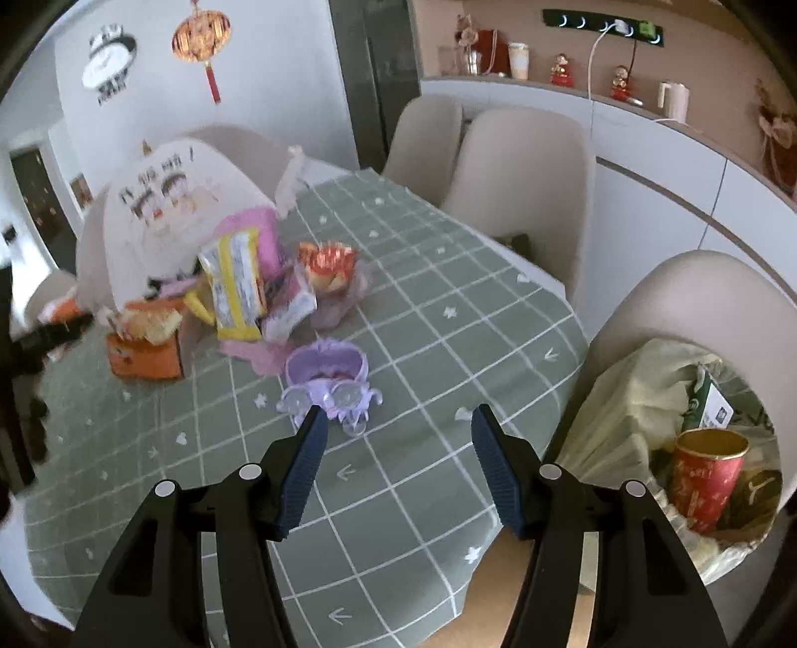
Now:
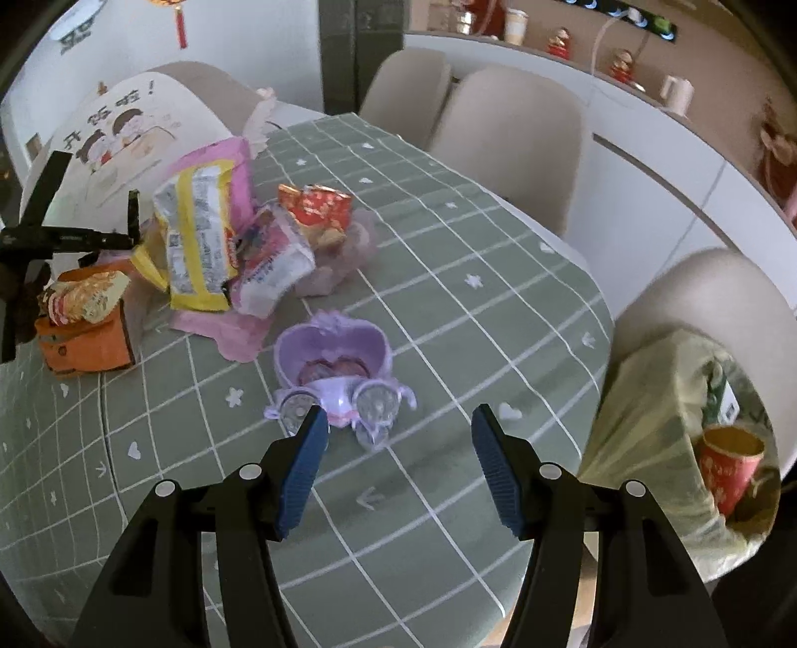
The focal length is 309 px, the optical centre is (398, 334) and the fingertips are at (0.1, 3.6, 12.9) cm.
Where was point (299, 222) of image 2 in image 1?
[313, 273]
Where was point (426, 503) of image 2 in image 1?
[387, 480]
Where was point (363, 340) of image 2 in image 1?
[349, 358]
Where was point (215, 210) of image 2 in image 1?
[248, 266]
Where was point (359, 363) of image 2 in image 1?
[348, 375]
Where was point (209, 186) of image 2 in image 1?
[242, 248]
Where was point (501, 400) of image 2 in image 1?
[459, 405]
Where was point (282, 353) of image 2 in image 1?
[290, 368]
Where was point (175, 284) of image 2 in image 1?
[220, 320]
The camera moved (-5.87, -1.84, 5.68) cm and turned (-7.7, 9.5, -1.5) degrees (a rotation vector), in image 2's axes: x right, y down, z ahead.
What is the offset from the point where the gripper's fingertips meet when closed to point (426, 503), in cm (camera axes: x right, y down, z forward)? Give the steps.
Same point in image 1: (387, 480)
Lens distortion: significant, but it mostly cancels in the depth
Without the rotation = (387, 480) rotated by (7.7, -9.5, 1.5) degrees = (334, 433)
Parallax in x = 334 - 426 = -92 px
Pixels from centre = 334 - 398 = -64 px
Depth = (focal length * move right - pixels from centre * move ahead) / parallax = (309 * (-5.87) - (-64) * 5.68) / (-92) = (-1813.83 - (-363.52)) / (-92) = -1450.31 / (-92) = 15.8 cm
Right of the camera ~ 1.6 cm
Down from the camera ~ 9.7 cm
From the fingertips = (right, down, depth) - fingertips = (1.6, 9.7, 15.8) - (0.1, 3.6, 12.9) = (1.5, 6.1, 2.9) cm
Between the fingers? no
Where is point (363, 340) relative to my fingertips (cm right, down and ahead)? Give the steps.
Same point in image 1: (349, 358)
Lens distortion: small
Without the rotation = (349, 358) rotated by (7.7, -9.5, 1.5) degrees = (294, 314)
Parallax in x = 294 - 363 = -69 px
Pixels from centre = 294 - 398 = -104 px
Depth = (focal length * move right - pixels from centre * move ahead) / parallax = (309 * (-5.87) - (-104) * 5.68) / (-69) = (-1813.83 - (-590.72)) / (-69) = -1223.11 / (-69) = 17.7 cm
Right of the camera = (x - centre x) * depth / focal length = (363 - 398) * 17.7 / 309 = -2.0 cm
Down from the camera = (y - centre y) * depth / focal length = (340 - 334) * 17.7 / 309 = 0.3 cm
From the fingertips = (right, down, depth) - fingertips = (-2.0, 0.3, 17.7) - (0.1, 3.6, 12.9) = (-2.1, -3.3, 4.8) cm
Between the fingers? no
